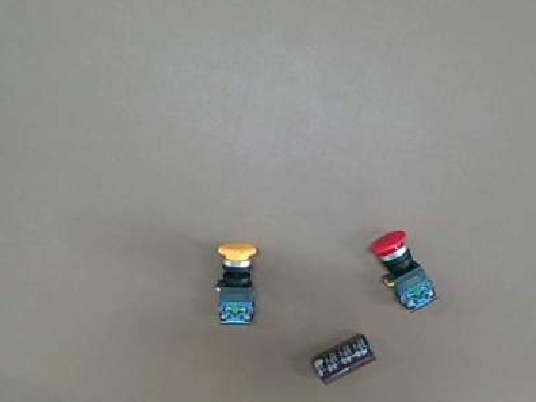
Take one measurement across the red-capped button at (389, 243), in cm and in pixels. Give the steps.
Actual size: about 3.7 cm
Opposite edges: (374, 252), (405, 234)
Apparent size = sqrt((405 - 374)^2 + (252 - 234)^2) = 36 px
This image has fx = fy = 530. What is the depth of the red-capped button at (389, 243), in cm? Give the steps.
Distance = focal length * actual size / apparent size = 530 * 3.7 / 36 = 54.5 cm
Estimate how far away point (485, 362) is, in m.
0.567
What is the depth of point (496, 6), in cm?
51.1
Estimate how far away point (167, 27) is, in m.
0.516
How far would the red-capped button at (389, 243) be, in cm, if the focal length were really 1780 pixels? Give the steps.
Distance = focal length * actual size / apparent size = 1780 * 3.7 / 36 = 182.9 cm
